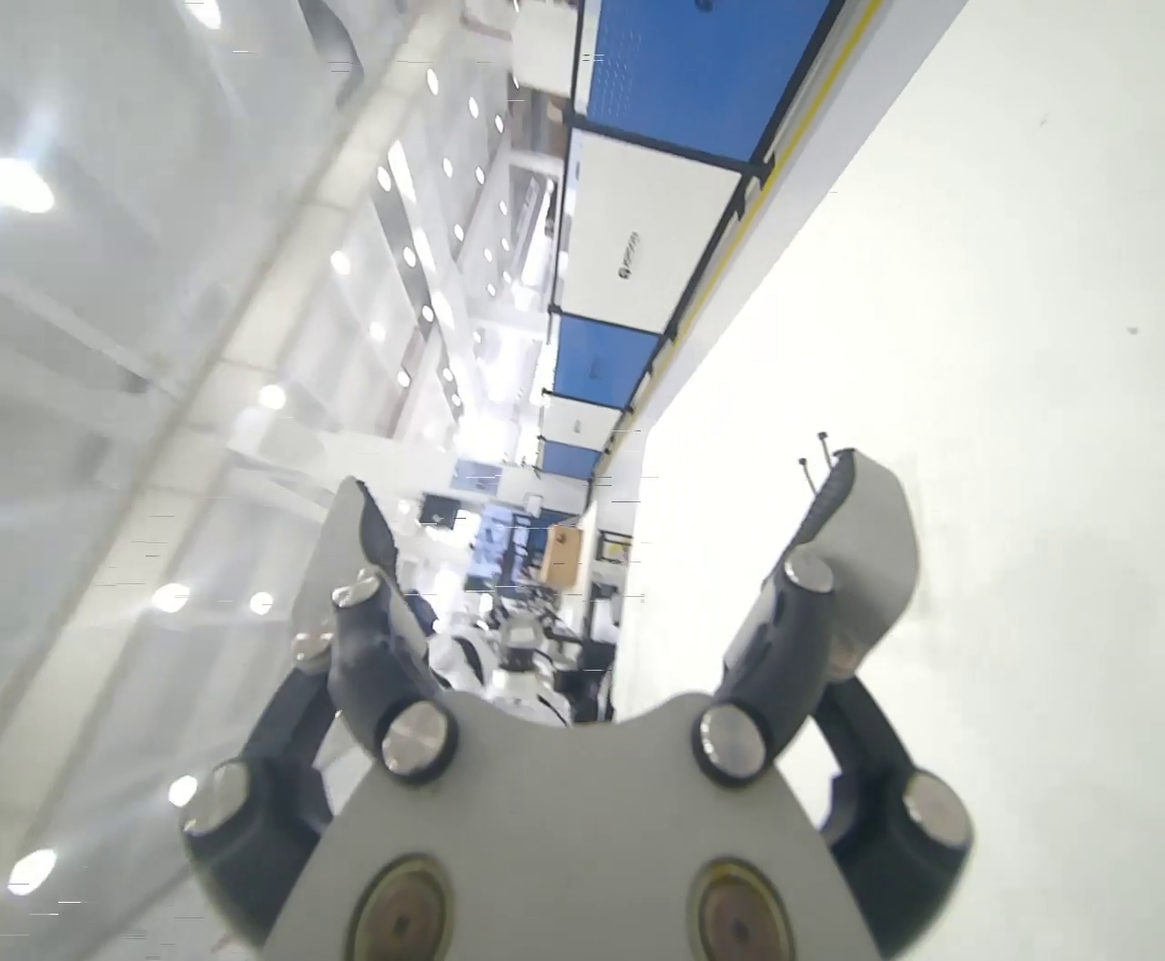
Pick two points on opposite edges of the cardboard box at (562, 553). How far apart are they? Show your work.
Actual size ≈ 32.2 cm
Opposite edges: (555, 588), (568, 526)
Size in pixels = √((568 - 555)² + (588 - 526)²) = 63 px
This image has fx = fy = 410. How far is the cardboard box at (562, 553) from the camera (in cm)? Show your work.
Distance = focal length · actual size / size in pixels = 410 · 32.2 / 63 = 209.6 cm
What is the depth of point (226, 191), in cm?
274.8
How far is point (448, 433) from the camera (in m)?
5.395
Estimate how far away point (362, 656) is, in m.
0.068
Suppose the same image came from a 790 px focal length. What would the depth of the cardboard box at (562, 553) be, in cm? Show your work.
Distance = focal length · actual size / size in pixels = 790 · 32.2 / 63 = 403.8 cm
